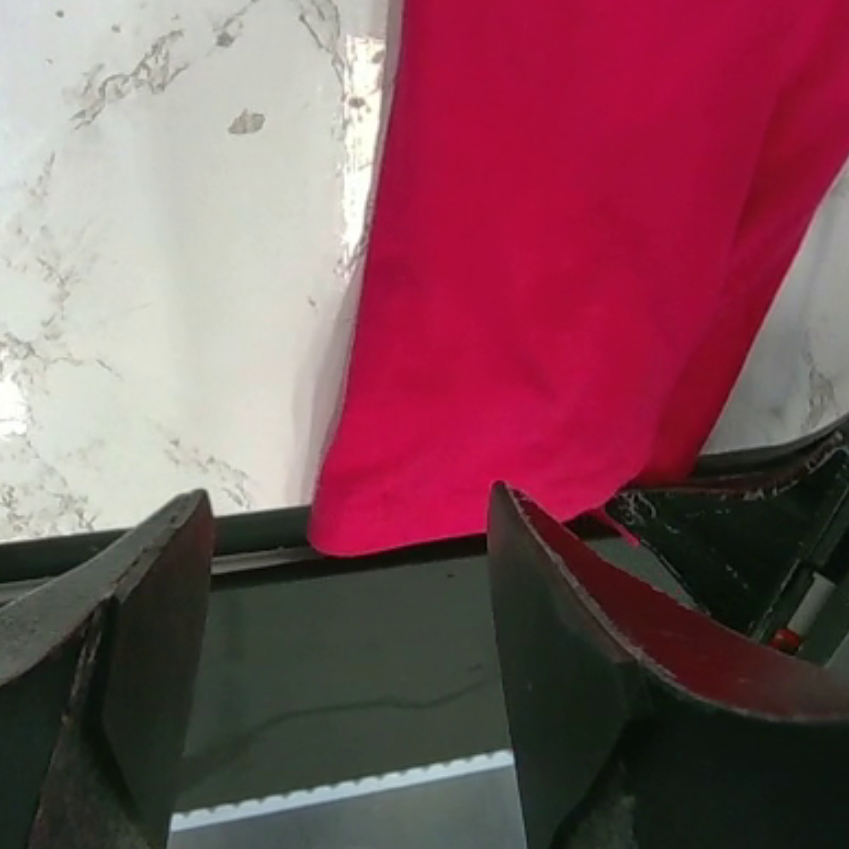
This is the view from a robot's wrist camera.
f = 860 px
Prompt: remaining end effector advance to the cloth seen at [646, 60]?
Response: 0.178m

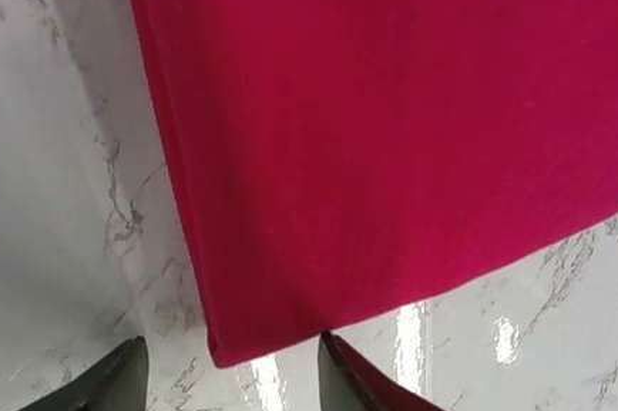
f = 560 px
Prompt: remaining end effector advance to the cloth seen at [393, 114]?
Response: 0.036m

